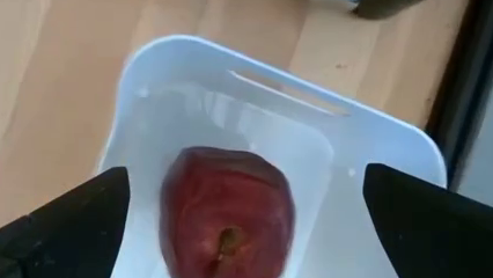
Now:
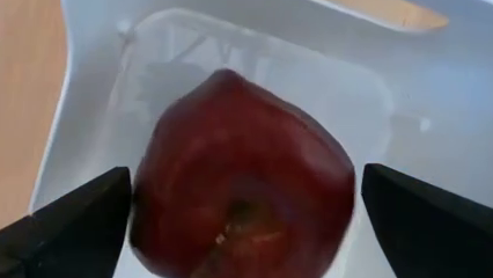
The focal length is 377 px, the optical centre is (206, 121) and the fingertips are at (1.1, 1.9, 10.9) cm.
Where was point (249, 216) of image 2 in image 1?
[232, 235]
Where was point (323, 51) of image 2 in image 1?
[285, 115]
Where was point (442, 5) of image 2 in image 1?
[346, 109]
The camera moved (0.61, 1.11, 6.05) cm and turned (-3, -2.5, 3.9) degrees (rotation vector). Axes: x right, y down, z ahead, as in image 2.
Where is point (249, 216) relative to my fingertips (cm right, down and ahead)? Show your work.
Match in image 1: (232, 235)
Lens distortion: too large to triangulate
Depth ~ 9.0 cm
Right of the camera = (x - centre x) * depth / focal length = (249 - 206) * 9.0 / 377 = 1.0 cm
Down from the camera = (y - centre y) * depth / focal length = (216 - 121) * 9.0 / 377 = 2.3 cm
Offset = (right, down, depth) - fingertips = (1.0, 2.3, 9.0) - (1.1, 1.9, 10.9) = (-0.1, 0.4, -1.9) cm
If I closed now, would that point be between the fingertips? yes
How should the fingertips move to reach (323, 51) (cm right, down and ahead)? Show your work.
Match in image 1: (285, 115)
Lens distortion: small
Without the rotation = (285, 115) rotated by (3, 2.5, -3.9) degrees = (301, 89)
Parallax in y = 89 - 51 = 38 px
Pixels from centre = 89 - 121 = -32 px
Depth = (focal length * move down - pixels from centre * move ahead) / parallax = (377 * 1.11 - (-32) * 6.05) / 38 = (418.47 - (-193.6)) / 38 = 612.07 / 38 = 16.1 cm
Right of the camera = (x - centre x) * depth / focal length = (323 - 206) * 16.1 / 377 = 5.0 cm
Down from the camera = (y - centre y) * depth / focal length = (51 - 121) * 16.1 / 377 = -3.0 cm
Offset = (right, down, depth) - fingertips = (5.0, -3.0, 16.1) - (1.1, 1.9, 10.9) = (3.9, -4.9, 5.2) cm
If I closed now, would that point be between the fingertips? no
